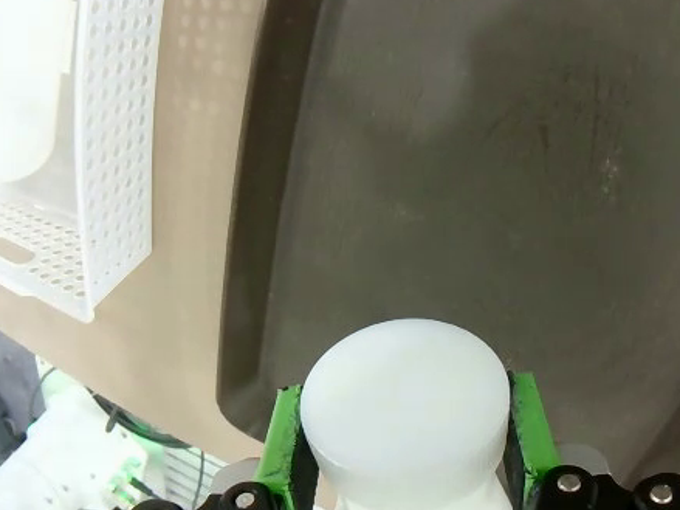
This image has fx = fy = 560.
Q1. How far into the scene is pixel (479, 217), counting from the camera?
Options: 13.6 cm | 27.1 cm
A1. 27.1 cm

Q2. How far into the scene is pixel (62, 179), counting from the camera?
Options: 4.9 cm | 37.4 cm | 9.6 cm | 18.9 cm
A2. 37.4 cm

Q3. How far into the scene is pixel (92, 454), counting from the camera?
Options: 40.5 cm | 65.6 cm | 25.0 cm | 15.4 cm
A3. 65.6 cm

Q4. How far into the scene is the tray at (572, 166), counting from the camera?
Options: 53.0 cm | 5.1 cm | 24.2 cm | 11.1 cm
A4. 24.2 cm

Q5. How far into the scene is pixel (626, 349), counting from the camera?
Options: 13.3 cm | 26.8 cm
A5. 26.8 cm

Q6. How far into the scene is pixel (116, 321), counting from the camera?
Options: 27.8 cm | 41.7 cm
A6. 41.7 cm

